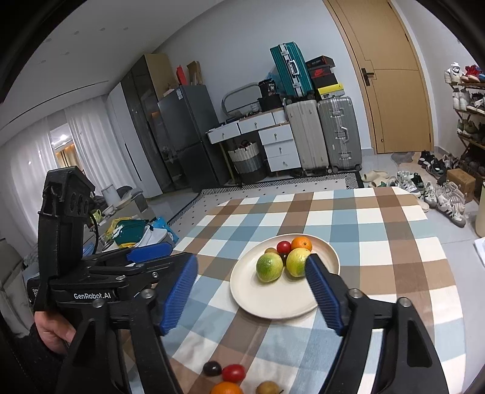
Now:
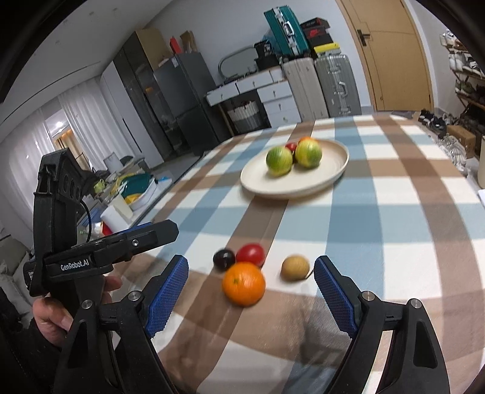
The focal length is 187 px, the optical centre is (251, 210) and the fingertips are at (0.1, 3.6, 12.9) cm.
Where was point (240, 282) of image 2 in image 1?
out of view
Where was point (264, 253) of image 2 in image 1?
[245, 371]
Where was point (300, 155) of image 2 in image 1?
[290, 267]
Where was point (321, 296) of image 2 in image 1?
out of view
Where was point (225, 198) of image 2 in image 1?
[215, 295]
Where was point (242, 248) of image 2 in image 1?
[227, 367]
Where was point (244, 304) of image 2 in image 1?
out of view
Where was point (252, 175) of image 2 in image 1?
[242, 278]
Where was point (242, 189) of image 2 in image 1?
[231, 294]
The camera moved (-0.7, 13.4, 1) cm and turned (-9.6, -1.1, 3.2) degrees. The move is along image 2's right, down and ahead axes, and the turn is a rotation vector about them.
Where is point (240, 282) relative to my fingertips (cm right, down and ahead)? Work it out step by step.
Same point in image 1: out of view, so can't triangulate
Depth by eye ≈ 15.6 cm
Right of the camera ≈ -0.9 cm
Down from the camera ≈ 6.3 cm
From the fingertips = (right, down, depth) − fingertips = (-0.9, 6.3, 15.6) − (0.1, 3.6, 12.9) = (-1.0, 2.7, 2.7) cm
Is that point where the fingertips would close? no
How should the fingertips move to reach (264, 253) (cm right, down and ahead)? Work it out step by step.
Same point in image 1: (245, 371)
Lens distortion: too large to triangulate
Depth by eye ≈ 19.8 cm
Right of the camera ≈ 1.5 cm
Down from the camera ≈ 4.7 cm
From the fingertips = (right, down, depth) − fingertips = (1.5, 4.7, 19.8) − (0.1, 3.6, 12.9) = (1.4, 1.1, 6.9) cm
Is that point where the fingertips would close? no
